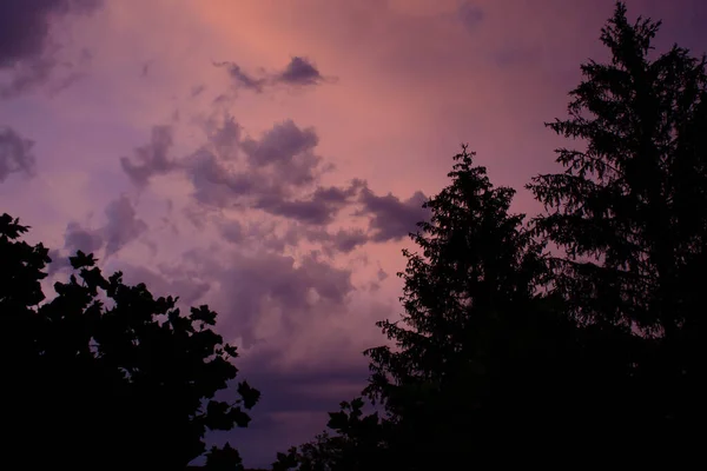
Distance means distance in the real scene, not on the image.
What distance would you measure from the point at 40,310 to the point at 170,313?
66cm

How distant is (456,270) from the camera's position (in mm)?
21406

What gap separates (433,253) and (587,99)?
284 inches

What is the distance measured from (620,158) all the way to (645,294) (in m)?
4.13

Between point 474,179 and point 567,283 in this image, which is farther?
point 474,179

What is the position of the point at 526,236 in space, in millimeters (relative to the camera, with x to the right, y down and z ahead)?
(5817, 20, 20875)

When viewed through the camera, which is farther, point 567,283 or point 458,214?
point 458,214

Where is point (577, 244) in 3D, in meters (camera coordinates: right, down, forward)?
(6.51, 0.26, 17.97)

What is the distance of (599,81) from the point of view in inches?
768

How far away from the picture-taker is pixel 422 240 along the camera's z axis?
73.6 ft

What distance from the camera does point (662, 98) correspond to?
18.6 meters

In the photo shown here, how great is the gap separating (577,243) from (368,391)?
8.55 meters

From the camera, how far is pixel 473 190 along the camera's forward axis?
73.3ft

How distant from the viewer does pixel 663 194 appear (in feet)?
57.3

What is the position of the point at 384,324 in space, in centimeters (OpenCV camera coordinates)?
(111, 317, 2205)

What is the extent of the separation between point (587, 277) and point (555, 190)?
108 inches

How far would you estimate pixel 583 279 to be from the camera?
58.4 feet

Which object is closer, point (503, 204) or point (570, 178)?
point (570, 178)

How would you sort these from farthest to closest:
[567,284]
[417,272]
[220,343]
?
[417,272] > [567,284] > [220,343]

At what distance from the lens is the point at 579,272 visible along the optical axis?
17906mm

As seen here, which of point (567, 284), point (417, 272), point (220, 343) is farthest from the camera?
point (417, 272)

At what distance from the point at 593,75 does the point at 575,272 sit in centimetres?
645

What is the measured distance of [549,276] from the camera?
1827 cm
